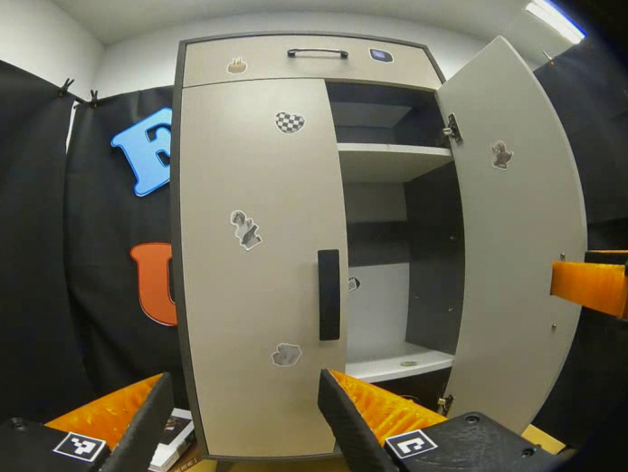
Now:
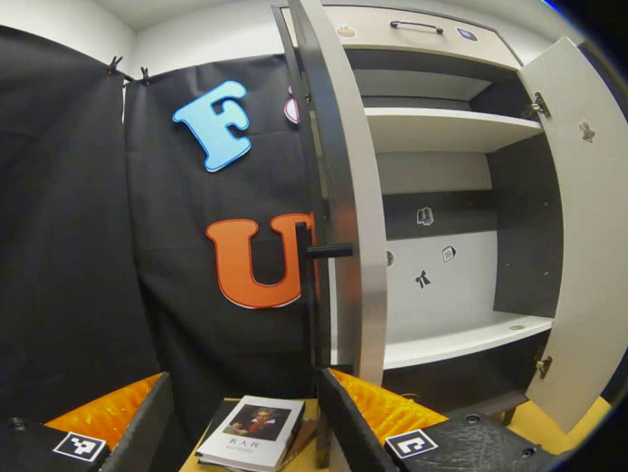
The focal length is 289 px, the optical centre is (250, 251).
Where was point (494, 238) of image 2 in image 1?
[406, 271]
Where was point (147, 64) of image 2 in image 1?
[98, 86]
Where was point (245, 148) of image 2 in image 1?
[171, 175]
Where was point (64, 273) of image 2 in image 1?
[2, 282]
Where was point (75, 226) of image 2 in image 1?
[14, 241]
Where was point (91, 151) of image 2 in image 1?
[34, 173]
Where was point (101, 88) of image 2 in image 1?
[51, 110]
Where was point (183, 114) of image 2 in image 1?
[120, 139]
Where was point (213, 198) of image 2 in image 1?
[138, 222]
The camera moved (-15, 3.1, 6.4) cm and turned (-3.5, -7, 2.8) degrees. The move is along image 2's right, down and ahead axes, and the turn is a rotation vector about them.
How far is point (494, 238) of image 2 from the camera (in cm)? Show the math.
Match in image 1: (406, 271)
Lens distortion: too large to triangulate
Depth ≈ 55.5 cm
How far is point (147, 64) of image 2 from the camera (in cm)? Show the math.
Match in image 1: (98, 86)
Lens distortion: too large to triangulate
Depth ≈ 91.8 cm
